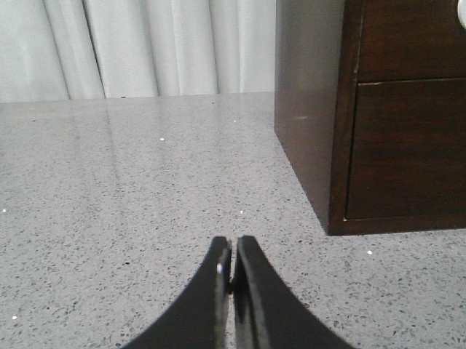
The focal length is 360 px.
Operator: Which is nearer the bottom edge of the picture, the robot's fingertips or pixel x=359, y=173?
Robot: the robot's fingertips
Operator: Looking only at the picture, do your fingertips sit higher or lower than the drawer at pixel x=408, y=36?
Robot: lower
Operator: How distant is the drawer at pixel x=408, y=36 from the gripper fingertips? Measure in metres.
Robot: approx 0.181 m
